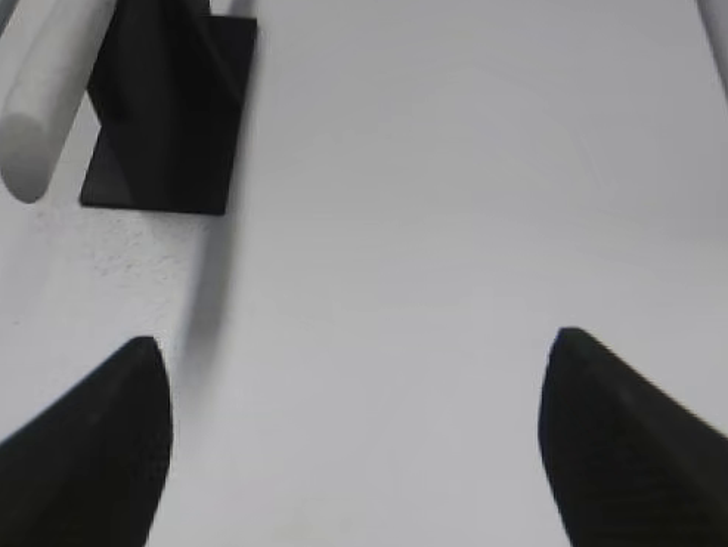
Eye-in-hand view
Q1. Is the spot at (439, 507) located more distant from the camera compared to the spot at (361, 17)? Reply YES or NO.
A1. NO

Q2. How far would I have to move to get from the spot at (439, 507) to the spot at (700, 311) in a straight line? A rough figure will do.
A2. ~17 cm

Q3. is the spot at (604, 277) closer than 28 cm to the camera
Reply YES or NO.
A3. NO

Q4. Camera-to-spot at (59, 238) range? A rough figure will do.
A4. ~39 cm

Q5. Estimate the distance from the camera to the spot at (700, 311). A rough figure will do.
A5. ~38 cm

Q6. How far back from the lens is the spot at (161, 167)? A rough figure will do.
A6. ~38 cm

